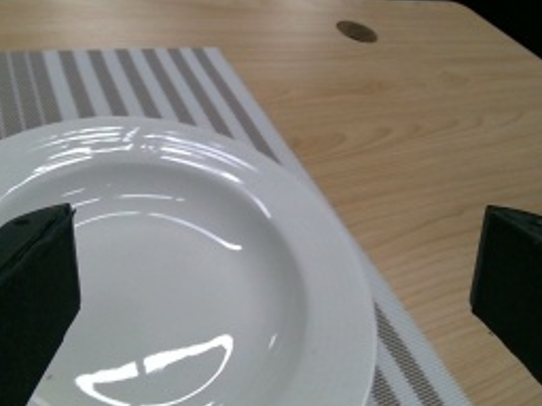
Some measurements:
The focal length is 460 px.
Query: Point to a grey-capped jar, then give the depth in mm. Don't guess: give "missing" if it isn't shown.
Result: missing
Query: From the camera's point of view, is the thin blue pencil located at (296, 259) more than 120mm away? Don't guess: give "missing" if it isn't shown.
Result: missing
